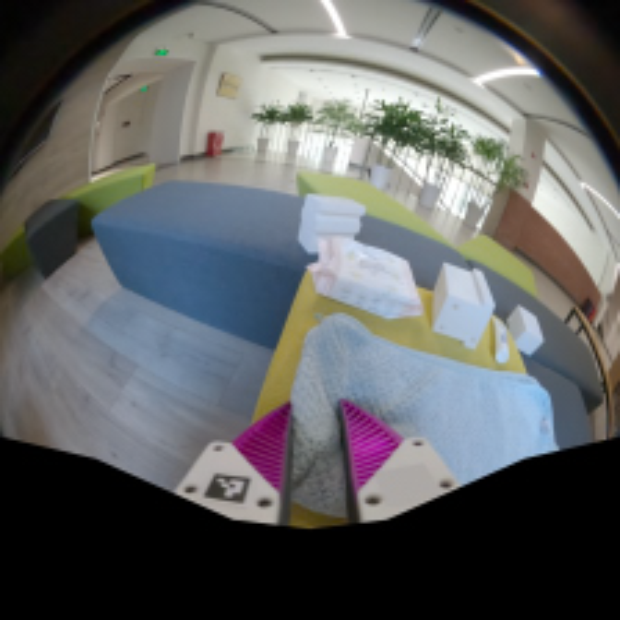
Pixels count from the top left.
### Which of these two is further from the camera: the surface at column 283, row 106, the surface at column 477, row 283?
the surface at column 283, row 106

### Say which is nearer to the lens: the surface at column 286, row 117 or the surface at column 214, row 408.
the surface at column 214, row 408

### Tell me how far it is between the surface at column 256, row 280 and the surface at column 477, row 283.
about 43.9 cm

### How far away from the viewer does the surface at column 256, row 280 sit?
about 53.3 cm

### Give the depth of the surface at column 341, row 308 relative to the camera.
about 30.5 cm

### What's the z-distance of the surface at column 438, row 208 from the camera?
about 364.3 cm

